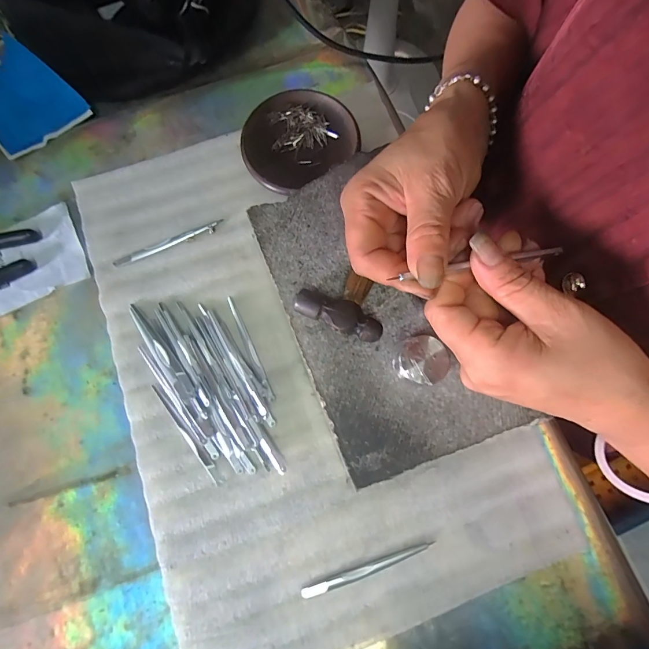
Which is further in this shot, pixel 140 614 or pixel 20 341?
pixel 20 341

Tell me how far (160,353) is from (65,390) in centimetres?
9.3

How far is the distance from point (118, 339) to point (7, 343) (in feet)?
0.34

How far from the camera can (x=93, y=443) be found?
1.013 feet

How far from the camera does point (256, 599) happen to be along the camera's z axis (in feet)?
0.92

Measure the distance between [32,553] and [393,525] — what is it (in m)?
0.29

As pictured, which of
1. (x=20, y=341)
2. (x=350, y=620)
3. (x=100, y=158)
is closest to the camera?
(x=350, y=620)

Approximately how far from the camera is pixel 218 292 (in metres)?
0.34

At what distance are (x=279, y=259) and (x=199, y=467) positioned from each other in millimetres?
183

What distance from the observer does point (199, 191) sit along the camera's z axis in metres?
0.36

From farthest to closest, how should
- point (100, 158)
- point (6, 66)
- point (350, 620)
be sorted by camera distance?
point (6, 66), point (100, 158), point (350, 620)

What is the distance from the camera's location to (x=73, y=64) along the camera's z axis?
0.37 meters

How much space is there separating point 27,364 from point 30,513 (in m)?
0.12

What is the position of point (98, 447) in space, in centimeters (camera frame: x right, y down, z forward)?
(-19.2, 10.4, 30.8)

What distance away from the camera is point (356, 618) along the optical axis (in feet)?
0.91

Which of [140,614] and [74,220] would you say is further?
[74,220]

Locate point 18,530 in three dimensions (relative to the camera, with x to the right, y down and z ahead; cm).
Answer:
(-24.5, 16.5, 29.1)

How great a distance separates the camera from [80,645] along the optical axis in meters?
0.28

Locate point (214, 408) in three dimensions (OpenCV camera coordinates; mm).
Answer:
(-91, 70, 300)

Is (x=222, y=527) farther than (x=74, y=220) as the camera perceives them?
No

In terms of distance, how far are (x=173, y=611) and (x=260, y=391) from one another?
0.18 meters

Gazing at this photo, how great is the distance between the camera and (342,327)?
253 millimetres

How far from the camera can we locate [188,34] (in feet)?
1.22
